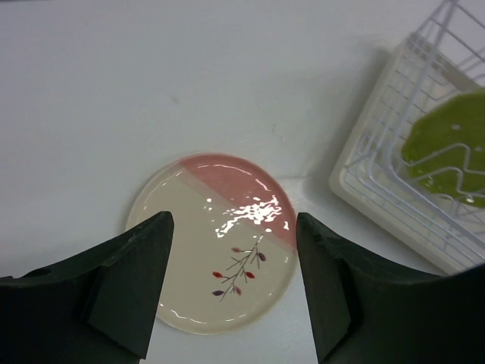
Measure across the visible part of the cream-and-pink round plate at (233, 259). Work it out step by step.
Real span ≈ 21.0 cm
Edges: (188, 157), (246, 324)
Span in the image = √((246 - 188)² + (324 - 157)²) = 177 px
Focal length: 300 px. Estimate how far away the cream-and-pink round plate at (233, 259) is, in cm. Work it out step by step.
Distance = focal length · real span / span in the image = 300 · 21.0 / 177 = 35.6 cm
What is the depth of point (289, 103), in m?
0.422
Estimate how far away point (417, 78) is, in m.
0.461
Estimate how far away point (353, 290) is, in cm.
7.2
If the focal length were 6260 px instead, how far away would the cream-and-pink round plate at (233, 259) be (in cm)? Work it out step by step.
Distance = focal length · real span / span in the image = 6260 · 21.0 / 177 = 742.7 cm
